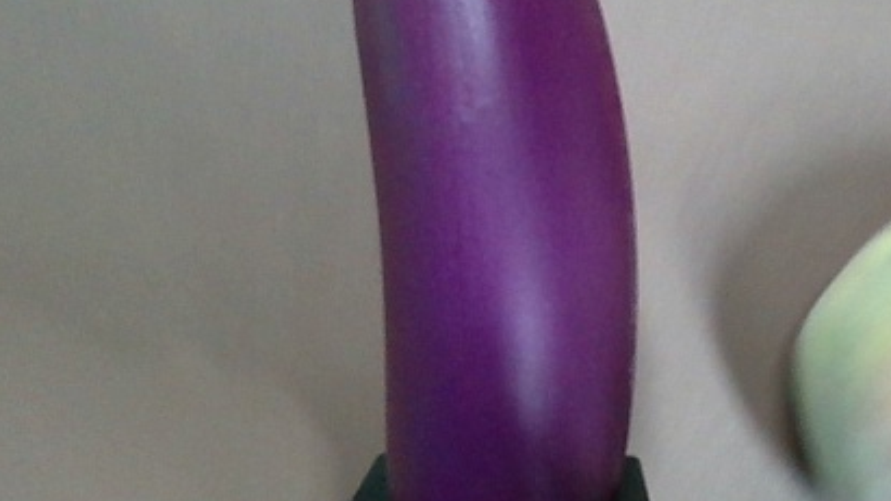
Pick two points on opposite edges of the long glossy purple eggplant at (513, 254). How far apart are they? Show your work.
Physical size ≈ 3.8 cm
Opposite edges: (385, 260), (632, 249)
Size in the image = √((632 − 385)² + (260 − 249)²) = 247 px
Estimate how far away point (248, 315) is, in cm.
17.5
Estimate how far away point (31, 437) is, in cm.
17.5
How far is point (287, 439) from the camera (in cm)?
17.5
